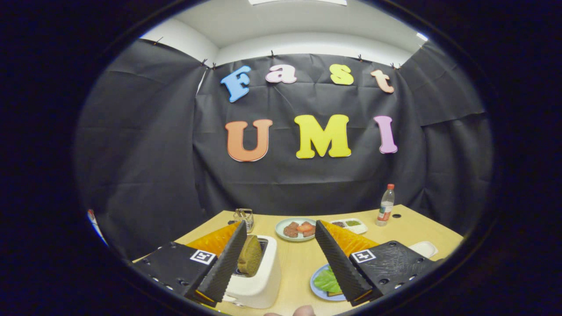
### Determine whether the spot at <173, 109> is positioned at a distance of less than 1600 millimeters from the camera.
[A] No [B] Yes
B

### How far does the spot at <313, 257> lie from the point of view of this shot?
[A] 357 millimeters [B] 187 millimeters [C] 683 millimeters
A

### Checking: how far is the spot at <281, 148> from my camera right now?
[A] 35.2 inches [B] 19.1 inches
A

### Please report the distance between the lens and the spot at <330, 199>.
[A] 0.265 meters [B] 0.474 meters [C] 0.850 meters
C

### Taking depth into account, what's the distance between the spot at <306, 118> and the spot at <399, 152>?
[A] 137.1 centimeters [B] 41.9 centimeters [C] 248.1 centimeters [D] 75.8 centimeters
D

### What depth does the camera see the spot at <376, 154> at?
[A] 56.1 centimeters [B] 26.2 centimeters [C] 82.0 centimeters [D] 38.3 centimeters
C

